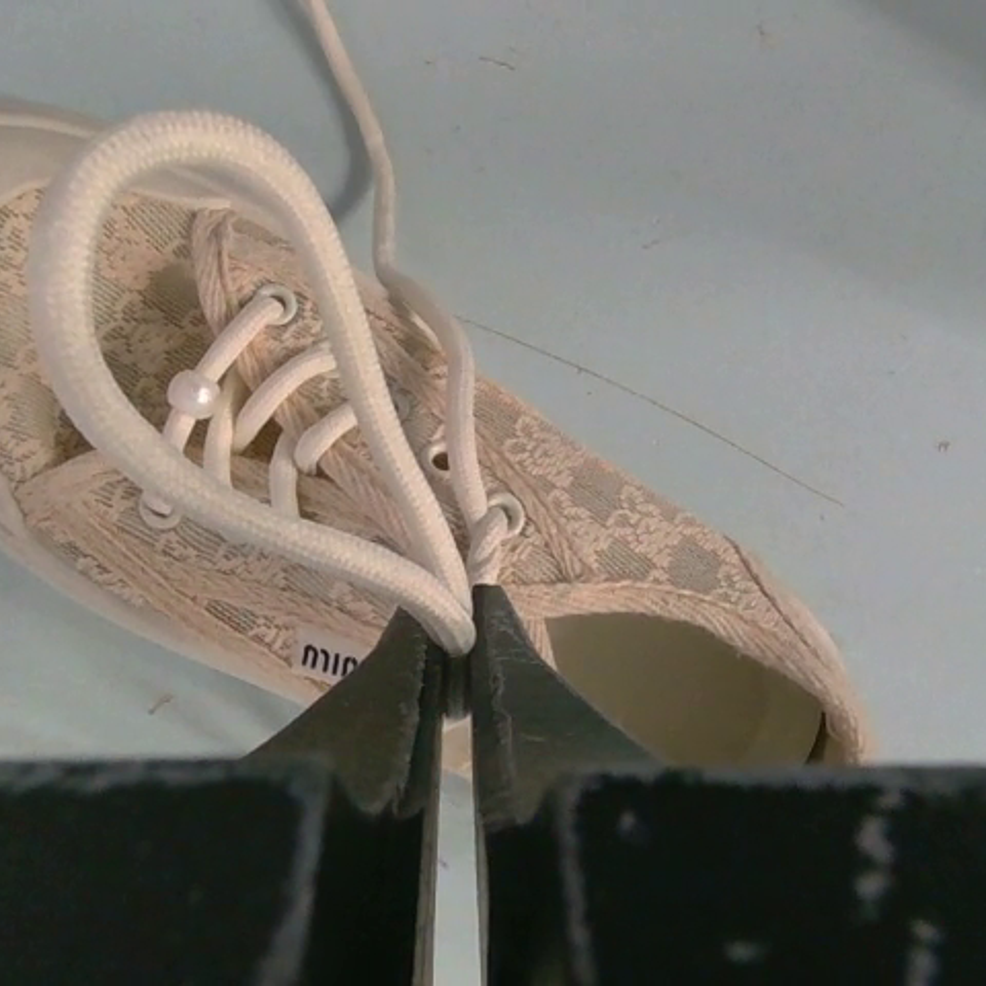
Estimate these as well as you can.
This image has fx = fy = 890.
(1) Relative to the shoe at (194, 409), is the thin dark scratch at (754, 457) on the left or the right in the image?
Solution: right
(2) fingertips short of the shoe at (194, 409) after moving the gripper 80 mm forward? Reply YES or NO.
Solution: NO
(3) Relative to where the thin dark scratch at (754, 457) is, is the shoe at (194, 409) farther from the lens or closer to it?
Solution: closer
